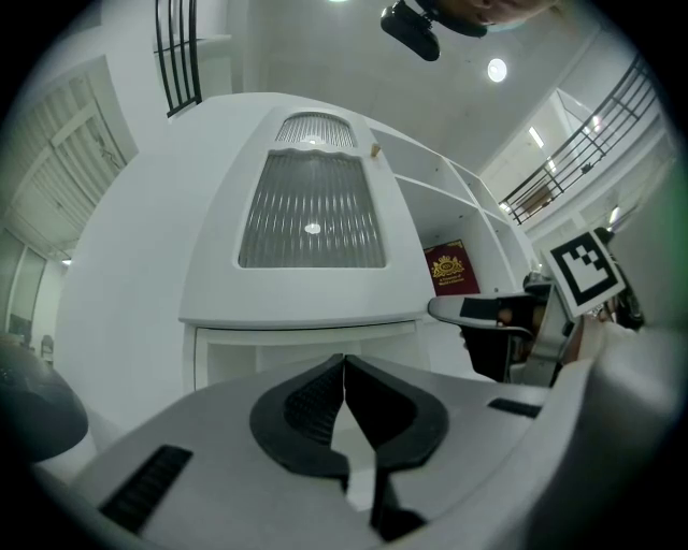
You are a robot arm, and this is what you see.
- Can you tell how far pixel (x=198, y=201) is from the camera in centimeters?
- 46.3 cm
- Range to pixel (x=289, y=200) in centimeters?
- 22.4 cm
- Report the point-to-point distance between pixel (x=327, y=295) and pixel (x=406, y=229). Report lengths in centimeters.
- 15.8 cm
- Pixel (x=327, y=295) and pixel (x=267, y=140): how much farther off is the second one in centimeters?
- 9.5 cm
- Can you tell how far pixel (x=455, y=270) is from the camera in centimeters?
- 45.2 cm
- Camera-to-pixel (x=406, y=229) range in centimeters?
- 23.2 cm
